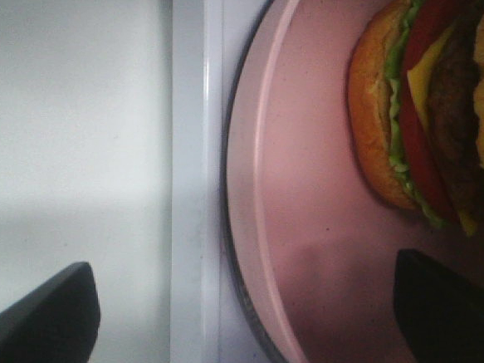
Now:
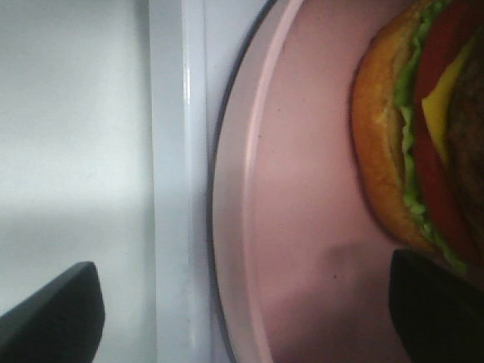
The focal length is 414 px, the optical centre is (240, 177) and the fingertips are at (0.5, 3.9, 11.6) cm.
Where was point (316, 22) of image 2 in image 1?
[319, 4]
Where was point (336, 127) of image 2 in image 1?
[334, 98]
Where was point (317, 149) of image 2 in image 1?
[316, 117]
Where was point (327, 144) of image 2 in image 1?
[325, 113]
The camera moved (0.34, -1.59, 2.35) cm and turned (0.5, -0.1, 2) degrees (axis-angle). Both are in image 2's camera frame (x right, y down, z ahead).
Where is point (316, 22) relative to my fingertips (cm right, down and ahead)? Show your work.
Same point in image 1: (319, 4)
Lens distortion: small
With the camera's turn undone = (319, 4) rotated by (-0.5, 0.1, -2) degrees = (313, 6)
Shift in y = 6 − 22 = -16 px
Pixels from centre = 6 − 177 = -171 px
Depth = (focal length × move down − pixels from centre × move ahead) / shift = (414 × (-1.59) − (-171) × 2.35) / (-16) = (-658.26 − (-401.85)) / (-16) = -256.41 / (-16) = 16.0 cm
Right of the camera = (x − centre x) × depth / focal length = (316 − 240) × 16.0 / 414 = 2.9 cm
Down from the camera = (y − centre y) × depth / focal length = (22 − 177) × 16.0 / 414 = -6.0 cm
Offset = (right, down, depth) − fingertips = (2.9, -6.0, 16.0) − (0.5, 3.9, 11.6) = (2.4, -9.9, 4.4) cm
If I closed now, would that point be between the fingertips? no
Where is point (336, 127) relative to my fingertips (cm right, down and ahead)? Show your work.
Same point in image 1: (334, 98)
Lens distortion: small
With the camera's turn undone = (334, 98) rotated by (-0.5, 0.1, -2) degrees = (332, 98)
Shift in y = 98 − 127 = -29 px
Pixels from centre = 98 − 177 = -79 px
Depth = (focal length × move down − pixels from centre × move ahead) / shift = (414 × (-1.59) − (-79) × 2.35) / (-29) = (-658.26 − (-185.65)) / (-29) = -472.61 / (-29) = 16.3 cm
Right of the camera = (x − centre x) × depth / focal length = (336 − 240) × 16.3 / 414 = 3.8 cm
Down from the camera = (y − centre y) × depth / focal length = (127 − 177) × 16.3 / 414 = -2.0 cm
Offset = (right, down, depth) − fingertips = (3.8, -2.0, 16.3) − (0.5, 3.9, 11.6) = (3.3, -5.9, 4.7) cm
If I closed now, would that point be between the fingertips? no
